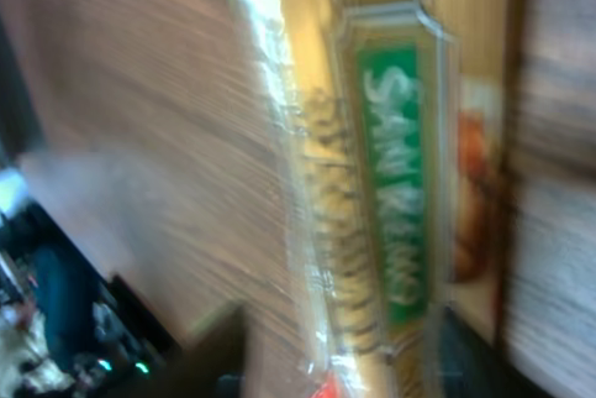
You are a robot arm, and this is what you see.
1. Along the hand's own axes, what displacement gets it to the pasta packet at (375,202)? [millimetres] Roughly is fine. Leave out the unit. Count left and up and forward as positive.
[-8, 26, 11]
